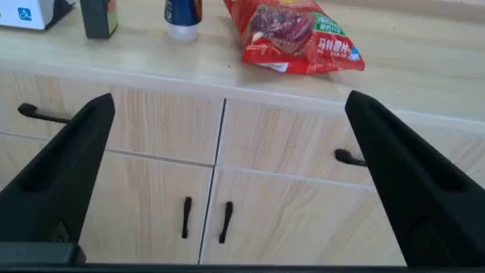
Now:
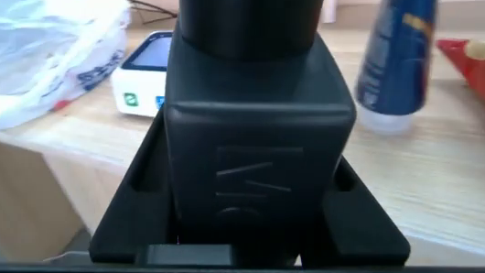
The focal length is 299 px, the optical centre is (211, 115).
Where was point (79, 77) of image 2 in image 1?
out of view
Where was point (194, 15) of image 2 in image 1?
moved
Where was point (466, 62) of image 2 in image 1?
[229, 3]
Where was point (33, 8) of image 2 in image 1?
out of view
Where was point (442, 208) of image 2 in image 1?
[199, 73]
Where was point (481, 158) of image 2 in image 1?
[227, 53]
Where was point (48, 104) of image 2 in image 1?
out of view
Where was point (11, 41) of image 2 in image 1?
out of view
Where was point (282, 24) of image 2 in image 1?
out of view
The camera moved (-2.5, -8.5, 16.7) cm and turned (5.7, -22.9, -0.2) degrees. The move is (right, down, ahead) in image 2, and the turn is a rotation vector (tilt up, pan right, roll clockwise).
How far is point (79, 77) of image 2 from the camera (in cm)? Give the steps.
Same point in image 1: out of view, so can't triangulate
Estimated depth ≈ 43.0 cm
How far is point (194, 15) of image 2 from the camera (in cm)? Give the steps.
Same point in image 1: it moved, so can't triangulate
Estimated depth ≈ 6.3 cm
